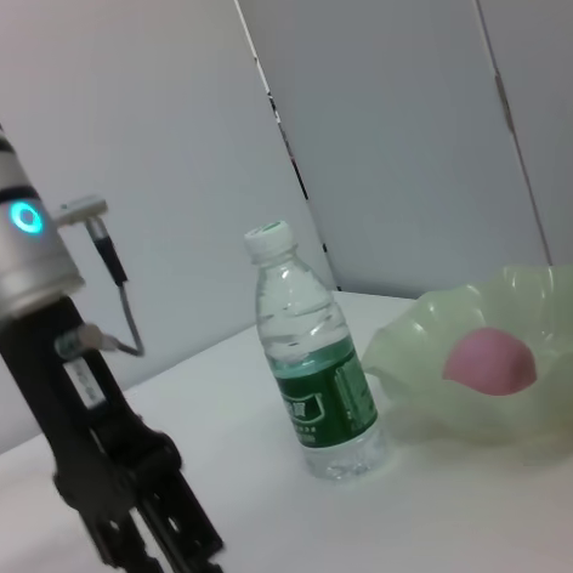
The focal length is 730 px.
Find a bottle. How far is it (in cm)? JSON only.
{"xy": [301, 324], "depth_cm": 47.7}
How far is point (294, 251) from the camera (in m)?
0.488
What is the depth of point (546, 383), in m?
0.431
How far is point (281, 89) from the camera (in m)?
0.904
